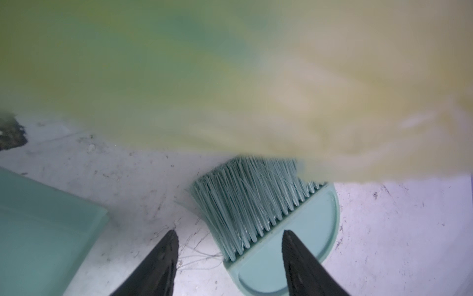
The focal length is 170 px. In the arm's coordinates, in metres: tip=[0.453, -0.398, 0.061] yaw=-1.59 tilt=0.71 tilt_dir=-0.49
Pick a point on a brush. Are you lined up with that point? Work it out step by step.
Brush: at (256, 205)
Where the gripper would land, going straight down: (213, 225)
Error right in the picture: about 0.036 m
Error up in the picture: about 0.012 m
Picture right, in the arm's axes = (cos(yaw), sin(yaw)) = (cos(-1.59), sin(-1.59)) = (-0.019, -1.000)
Picture up, in the arm's axes = (-sin(yaw), cos(yaw)) = (1.000, -0.019)
Move = error right * picture right + error up * picture up = 0.036 * (-0.019, -1.000) + 0.012 * (1.000, -0.019) = (0.011, -0.036) m
Goal = tip + move = (0.453, -0.398) + (0.011, -0.036) = (0.464, -0.434) m
Length of the move = sqrt(0.011^2 + (-0.036)^2) = 0.038 m
Lined up (within 0.02 m)? 0.038 >= 0.02, so no
